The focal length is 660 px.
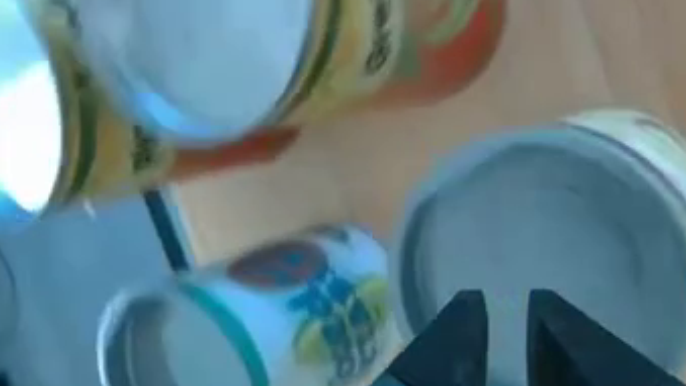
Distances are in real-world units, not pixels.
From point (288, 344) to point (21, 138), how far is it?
0.306 ft

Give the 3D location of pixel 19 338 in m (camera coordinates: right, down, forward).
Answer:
(-1.047, 0.480, 2.313)

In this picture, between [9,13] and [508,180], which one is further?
[9,13]

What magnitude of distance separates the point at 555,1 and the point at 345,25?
9.33 inches

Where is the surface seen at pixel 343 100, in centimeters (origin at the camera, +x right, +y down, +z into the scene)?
(0.1, -2.2, 15.8)

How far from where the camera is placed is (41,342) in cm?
226.8

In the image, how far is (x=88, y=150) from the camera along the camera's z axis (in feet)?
0.627

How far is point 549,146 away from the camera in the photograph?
135 millimetres

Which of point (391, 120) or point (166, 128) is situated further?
point (391, 120)

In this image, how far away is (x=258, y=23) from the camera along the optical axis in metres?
0.137

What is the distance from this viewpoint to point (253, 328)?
0.634 ft

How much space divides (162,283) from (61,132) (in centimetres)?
5.2

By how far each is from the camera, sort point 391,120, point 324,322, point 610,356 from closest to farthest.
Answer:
point 610,356 < point 324,322 < point 391,120

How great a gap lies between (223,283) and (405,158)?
0.227m

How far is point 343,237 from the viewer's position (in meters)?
0.248

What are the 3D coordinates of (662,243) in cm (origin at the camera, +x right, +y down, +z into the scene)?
(6.7, 1.1, 12.9)

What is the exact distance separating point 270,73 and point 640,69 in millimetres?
248

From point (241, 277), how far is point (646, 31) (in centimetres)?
23.7

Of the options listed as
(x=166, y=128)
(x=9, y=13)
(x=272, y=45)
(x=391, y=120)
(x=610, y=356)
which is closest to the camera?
(x=610, y=356)

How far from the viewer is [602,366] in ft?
0.236

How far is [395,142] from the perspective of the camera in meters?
0.412

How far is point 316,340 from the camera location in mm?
206

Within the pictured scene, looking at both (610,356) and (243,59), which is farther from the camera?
(243,59)
